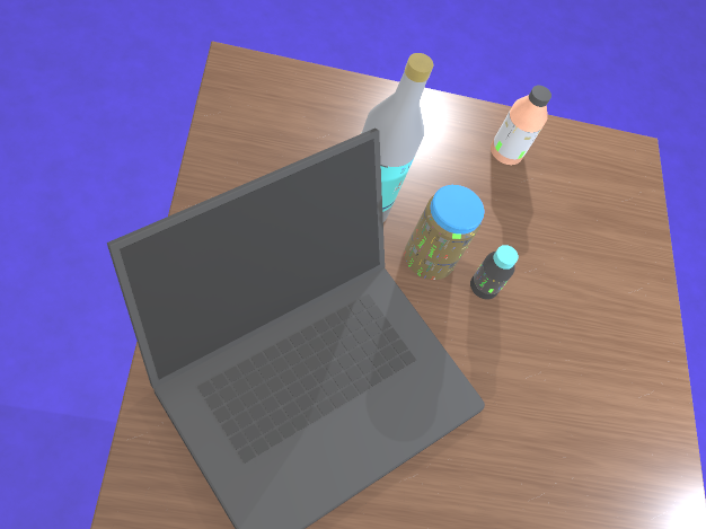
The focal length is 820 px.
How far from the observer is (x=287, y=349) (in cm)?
104.7

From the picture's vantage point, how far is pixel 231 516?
93.2 centimetres

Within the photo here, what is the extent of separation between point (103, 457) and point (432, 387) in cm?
81.3

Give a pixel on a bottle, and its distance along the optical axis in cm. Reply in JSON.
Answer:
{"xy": [494, 272], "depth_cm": 110.7}

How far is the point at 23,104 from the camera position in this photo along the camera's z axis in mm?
1947

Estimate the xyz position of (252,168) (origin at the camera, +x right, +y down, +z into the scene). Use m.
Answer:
(-0.146, -0.139, 1.190)

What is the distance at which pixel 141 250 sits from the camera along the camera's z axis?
2.877ft

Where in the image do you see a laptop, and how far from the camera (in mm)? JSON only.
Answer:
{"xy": [289, 340], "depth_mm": 1055}

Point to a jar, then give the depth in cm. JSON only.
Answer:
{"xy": [443, 231], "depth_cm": 105.7}

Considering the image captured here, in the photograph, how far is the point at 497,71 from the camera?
2.338 metres

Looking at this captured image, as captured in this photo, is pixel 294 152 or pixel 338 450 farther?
pixel 294 152

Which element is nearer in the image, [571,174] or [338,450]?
[338,450]

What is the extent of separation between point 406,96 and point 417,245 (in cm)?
22.4

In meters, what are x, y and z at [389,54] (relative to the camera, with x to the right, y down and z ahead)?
(0.102, -0.583, 2.281)

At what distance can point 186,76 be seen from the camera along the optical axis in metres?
2.092

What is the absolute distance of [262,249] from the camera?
98.2 cm

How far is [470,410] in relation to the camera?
3.477 ft

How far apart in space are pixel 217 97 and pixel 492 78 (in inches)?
49.77

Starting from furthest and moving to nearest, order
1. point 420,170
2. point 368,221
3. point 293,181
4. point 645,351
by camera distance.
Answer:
1. point 420,170
2. point 645,351
3. point 368,221
4. point 293,181

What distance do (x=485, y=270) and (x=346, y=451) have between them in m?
0.313
